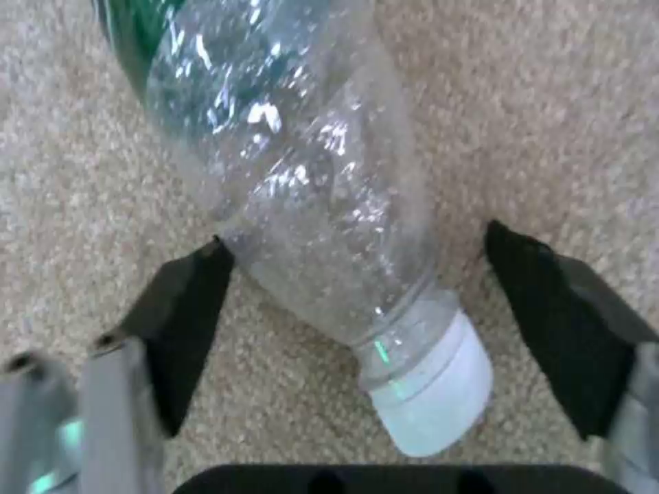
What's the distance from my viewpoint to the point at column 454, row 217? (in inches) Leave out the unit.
5
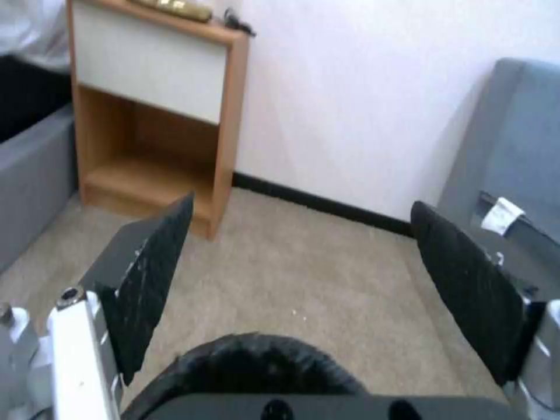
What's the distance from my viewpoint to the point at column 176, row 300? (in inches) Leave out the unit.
26
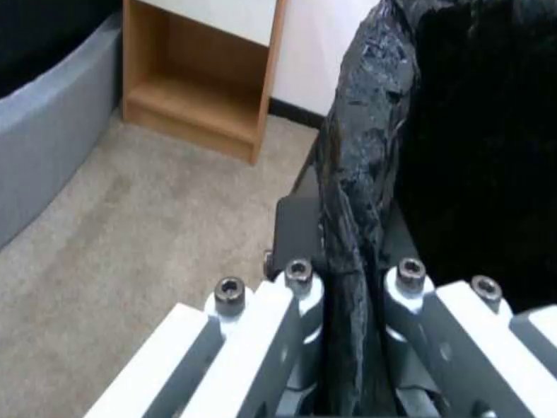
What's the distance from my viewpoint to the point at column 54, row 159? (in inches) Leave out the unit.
29
